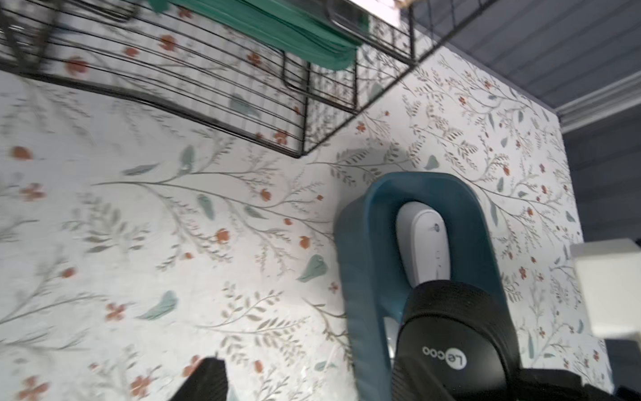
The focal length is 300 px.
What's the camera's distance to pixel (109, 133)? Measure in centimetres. 22.2
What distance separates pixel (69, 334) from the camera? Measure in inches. 7.2
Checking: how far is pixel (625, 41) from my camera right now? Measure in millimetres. 520
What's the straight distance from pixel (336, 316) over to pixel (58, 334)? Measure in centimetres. 20.9
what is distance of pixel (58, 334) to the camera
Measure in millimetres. 181
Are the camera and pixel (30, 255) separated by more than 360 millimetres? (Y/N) N
